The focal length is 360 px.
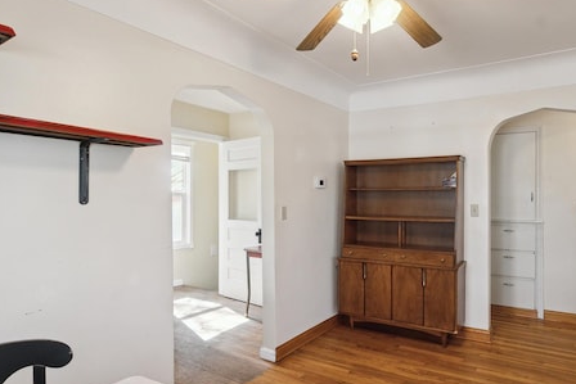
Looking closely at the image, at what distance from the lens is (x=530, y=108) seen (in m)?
3.04

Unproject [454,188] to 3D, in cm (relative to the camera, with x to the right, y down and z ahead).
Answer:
(161, -4, 329)

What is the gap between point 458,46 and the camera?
2717mm

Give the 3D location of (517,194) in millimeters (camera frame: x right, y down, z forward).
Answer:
(2670, 29, 3870)

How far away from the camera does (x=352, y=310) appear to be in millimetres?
3613

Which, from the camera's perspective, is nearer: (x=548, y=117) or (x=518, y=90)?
(x=518, y=90)

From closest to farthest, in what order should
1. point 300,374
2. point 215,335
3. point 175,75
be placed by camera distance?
point 175,75, point 300,374, point 215,335

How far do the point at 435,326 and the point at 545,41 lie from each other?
8.30ft

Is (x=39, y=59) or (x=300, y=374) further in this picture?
(x=300, y=374)

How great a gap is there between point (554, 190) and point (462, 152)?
4.38 ft

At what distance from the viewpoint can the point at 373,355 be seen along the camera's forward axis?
10.1 feet

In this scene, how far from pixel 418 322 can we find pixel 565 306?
186 cm

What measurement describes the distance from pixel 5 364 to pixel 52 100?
1.14 metres

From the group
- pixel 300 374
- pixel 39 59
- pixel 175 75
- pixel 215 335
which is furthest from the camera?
pixel 215 335

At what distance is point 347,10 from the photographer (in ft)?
5.51

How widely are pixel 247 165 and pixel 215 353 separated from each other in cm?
235

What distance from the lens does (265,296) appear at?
312cm

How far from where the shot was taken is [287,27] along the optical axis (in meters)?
2.57

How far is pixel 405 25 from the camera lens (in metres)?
1.81

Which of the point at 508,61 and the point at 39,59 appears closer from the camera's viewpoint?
the point at 39,59

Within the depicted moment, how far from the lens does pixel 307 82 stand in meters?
3.44

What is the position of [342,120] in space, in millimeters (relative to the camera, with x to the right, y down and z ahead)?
(637, -803, 4030)

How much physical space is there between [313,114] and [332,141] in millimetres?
433
